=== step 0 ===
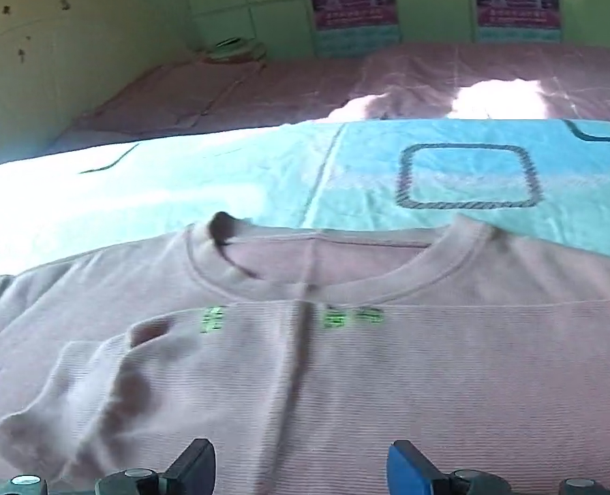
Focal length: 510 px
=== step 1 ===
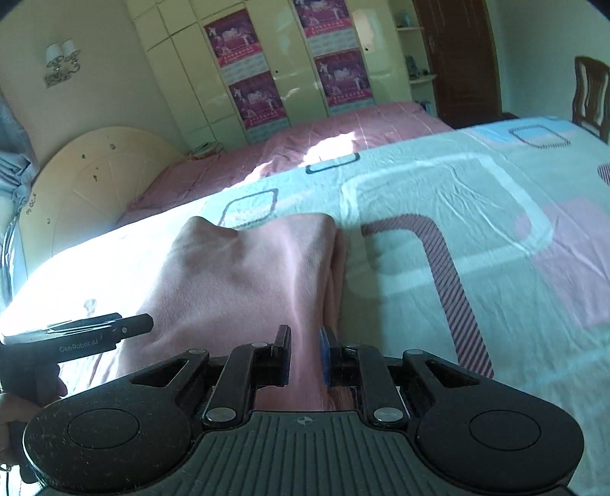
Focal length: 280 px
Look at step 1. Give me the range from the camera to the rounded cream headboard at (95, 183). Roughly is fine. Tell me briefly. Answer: Roughly 131 cm from the viewpoint.
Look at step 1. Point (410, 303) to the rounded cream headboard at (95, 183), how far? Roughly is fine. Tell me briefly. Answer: I'd say 179 cm.
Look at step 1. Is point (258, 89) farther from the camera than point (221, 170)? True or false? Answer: True.
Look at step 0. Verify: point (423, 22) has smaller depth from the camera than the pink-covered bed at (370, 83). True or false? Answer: False.
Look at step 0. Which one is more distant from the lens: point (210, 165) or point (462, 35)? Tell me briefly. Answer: I think point (462, 35).
